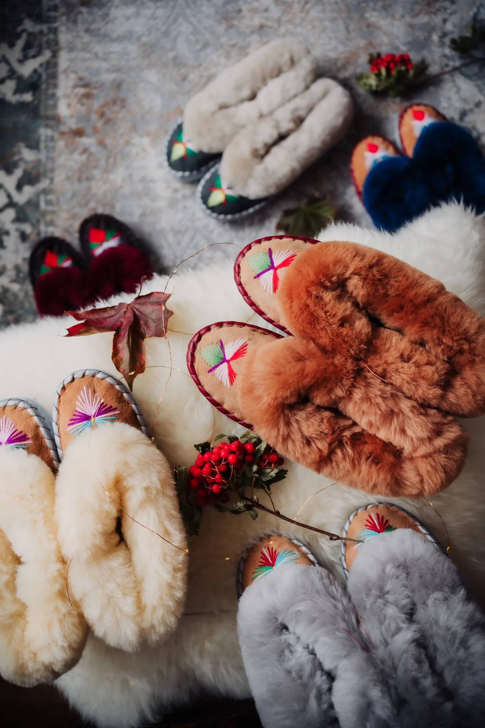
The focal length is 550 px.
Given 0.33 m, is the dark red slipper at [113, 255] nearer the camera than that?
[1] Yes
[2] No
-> 2
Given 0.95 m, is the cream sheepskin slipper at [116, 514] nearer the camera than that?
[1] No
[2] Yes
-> 2
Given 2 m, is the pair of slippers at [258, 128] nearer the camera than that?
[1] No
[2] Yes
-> 2
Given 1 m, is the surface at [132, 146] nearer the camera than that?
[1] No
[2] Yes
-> 2
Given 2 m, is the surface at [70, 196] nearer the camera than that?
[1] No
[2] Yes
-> 2
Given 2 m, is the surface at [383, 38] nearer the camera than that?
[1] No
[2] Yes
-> 2
